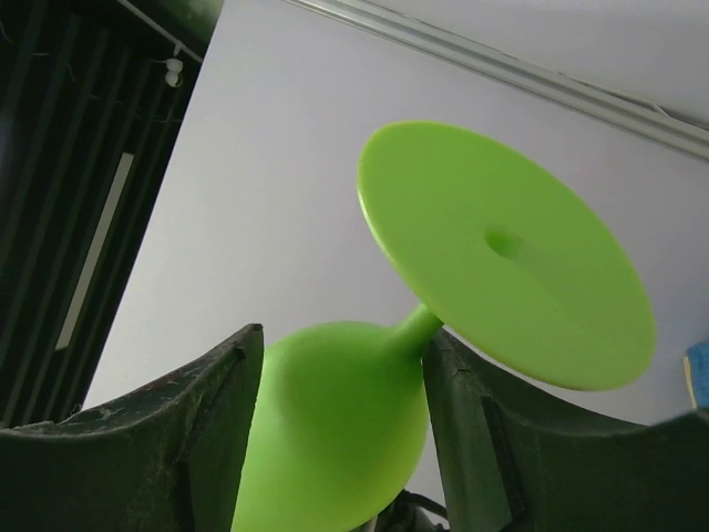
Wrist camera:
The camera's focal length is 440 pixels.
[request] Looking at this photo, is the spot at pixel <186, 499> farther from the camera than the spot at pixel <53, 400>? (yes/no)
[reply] no
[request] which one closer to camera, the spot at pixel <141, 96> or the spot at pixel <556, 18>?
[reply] the spot at pixel <556, 18>
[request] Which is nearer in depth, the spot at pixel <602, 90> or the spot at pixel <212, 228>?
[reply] the spot at pixel <602, 90>
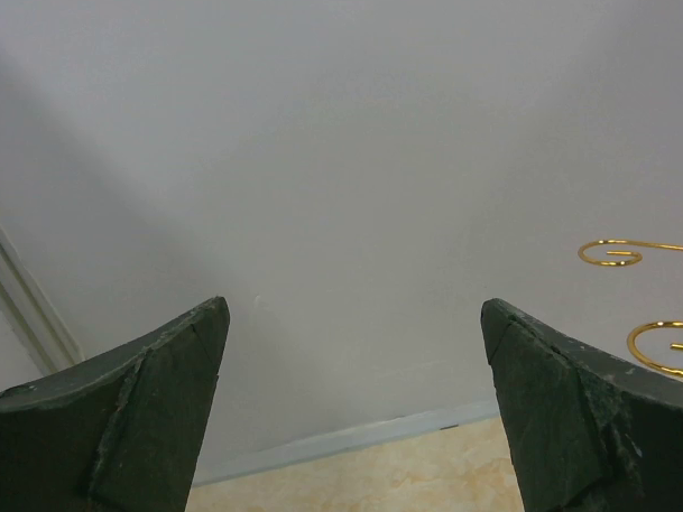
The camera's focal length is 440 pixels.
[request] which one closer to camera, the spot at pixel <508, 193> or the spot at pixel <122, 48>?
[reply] the spot at pixel <122, 48>
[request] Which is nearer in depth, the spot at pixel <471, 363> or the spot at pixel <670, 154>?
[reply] the spot at pixel <670, 154>
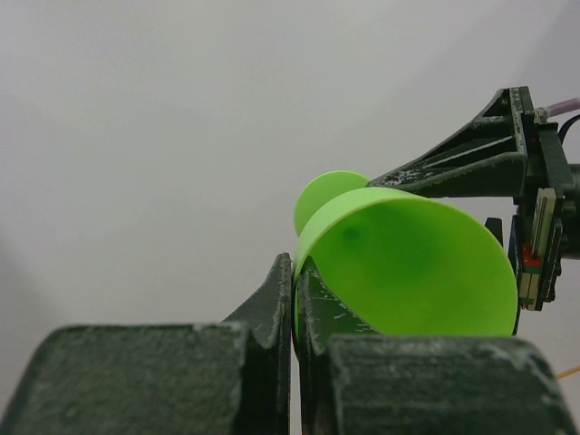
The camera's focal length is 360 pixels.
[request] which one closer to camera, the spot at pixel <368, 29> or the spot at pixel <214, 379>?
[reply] the spot at pixel <214, 379>
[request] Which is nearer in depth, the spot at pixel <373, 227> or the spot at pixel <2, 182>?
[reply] the spot at pixel <373, 227>
